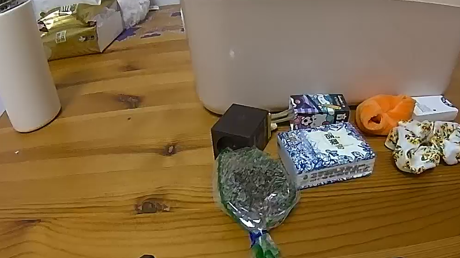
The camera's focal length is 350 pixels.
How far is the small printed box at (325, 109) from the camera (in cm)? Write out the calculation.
True span ≈ 5.0 cm
Edges: (292, 112), (349, 107)
Span in pixels = √((349 - 292)² + (112 - 107)²) = 57 px
Depth = focal length · true span / span in pixels = 350 · 5.0 / 57 = 30.7 cm
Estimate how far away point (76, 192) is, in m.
0.242
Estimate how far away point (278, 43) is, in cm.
25.8
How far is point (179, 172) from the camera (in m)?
0.262
